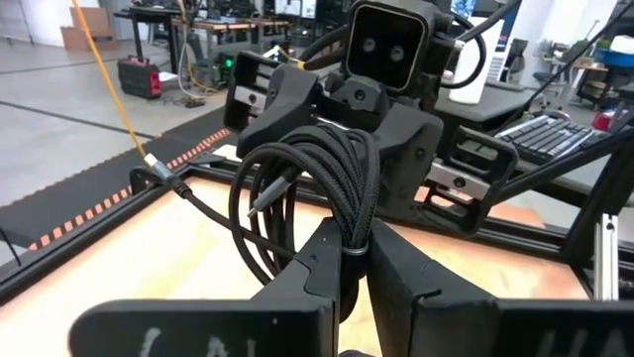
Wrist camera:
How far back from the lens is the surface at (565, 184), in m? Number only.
0.603
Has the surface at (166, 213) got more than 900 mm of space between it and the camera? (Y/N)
N
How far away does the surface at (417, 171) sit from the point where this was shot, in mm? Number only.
187
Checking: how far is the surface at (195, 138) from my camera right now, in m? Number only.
2.775
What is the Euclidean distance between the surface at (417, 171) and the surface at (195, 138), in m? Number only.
2.849
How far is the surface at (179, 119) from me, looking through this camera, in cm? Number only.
315.6
